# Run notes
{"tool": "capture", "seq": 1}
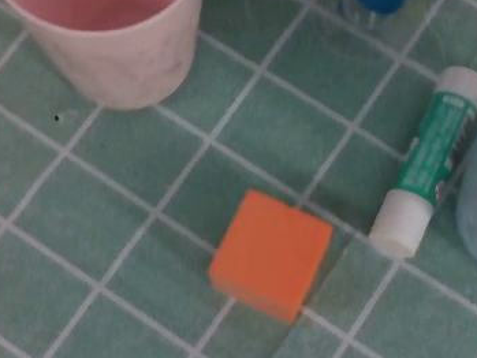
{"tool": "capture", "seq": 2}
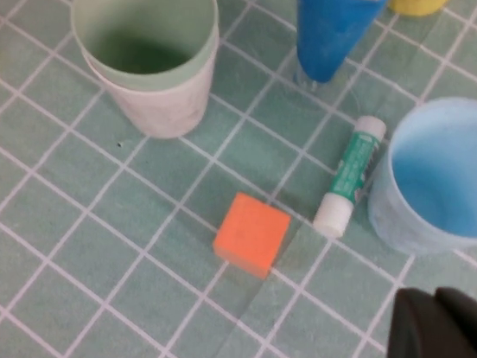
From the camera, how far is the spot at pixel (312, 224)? 36.5 centimeters
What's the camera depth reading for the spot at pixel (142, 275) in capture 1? 35.5 centimeters
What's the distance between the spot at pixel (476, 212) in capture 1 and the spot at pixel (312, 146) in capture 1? 7.8 centimeters
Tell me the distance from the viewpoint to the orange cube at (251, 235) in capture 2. 32.3 centimeters
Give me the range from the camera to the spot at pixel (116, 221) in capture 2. 36.1 centimeters
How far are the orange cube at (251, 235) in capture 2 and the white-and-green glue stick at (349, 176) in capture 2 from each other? 9.1 centimeters
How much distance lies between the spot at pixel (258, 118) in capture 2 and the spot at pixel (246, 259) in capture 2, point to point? 11.8 centimeters
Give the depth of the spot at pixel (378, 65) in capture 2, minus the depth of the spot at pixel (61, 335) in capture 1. 6.2 centimeters
